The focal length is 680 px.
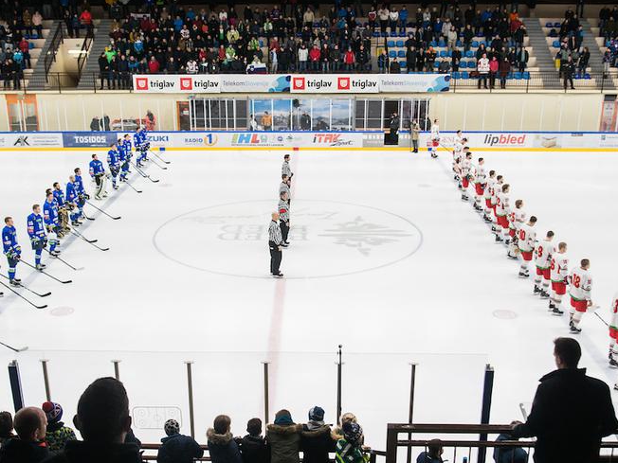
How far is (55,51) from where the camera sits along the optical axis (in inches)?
1211

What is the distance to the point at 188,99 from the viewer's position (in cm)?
2721

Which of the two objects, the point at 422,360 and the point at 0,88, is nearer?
the point at 422,360

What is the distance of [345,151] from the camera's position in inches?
1018

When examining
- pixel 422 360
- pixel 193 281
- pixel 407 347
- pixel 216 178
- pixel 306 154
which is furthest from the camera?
pixel 306 154

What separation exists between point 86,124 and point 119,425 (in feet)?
89.4

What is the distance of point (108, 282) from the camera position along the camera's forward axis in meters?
11.8

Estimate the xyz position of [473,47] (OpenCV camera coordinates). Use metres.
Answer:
(7.28, -8.14, 30.73)

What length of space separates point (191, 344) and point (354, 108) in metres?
19.2

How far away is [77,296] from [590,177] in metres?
15.9

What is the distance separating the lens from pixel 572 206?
56.4 ft

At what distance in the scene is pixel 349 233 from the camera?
14849 millimetres

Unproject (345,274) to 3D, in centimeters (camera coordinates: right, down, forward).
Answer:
(65, 77, 1220)

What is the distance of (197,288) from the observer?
37.5ft

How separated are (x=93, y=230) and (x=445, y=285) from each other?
8.05 metres

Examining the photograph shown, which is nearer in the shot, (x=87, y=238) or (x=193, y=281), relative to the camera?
(x=193, y=281)

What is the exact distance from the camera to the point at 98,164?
58.0 ft

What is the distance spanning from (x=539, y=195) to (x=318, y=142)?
9.98 m

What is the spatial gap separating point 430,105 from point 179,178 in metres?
11.2

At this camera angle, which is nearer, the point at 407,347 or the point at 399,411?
the point at 399,411

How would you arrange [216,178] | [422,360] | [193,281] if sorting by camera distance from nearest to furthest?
[422,360], [193,281], [216,178]

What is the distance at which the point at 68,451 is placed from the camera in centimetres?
173

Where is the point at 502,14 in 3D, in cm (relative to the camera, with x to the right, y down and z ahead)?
(857, -960, 3080)
